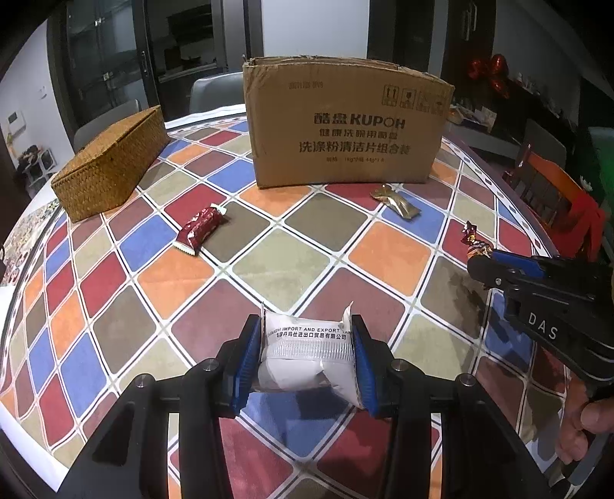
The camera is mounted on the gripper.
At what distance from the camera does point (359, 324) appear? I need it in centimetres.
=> About 10 cm.
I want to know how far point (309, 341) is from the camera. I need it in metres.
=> About 0.09 m.
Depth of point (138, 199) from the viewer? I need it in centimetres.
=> About 29 cm.
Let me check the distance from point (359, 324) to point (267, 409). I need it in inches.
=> About 4 in.
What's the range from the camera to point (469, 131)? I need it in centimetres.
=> About 165 cm.
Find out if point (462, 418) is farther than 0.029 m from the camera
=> Yes.
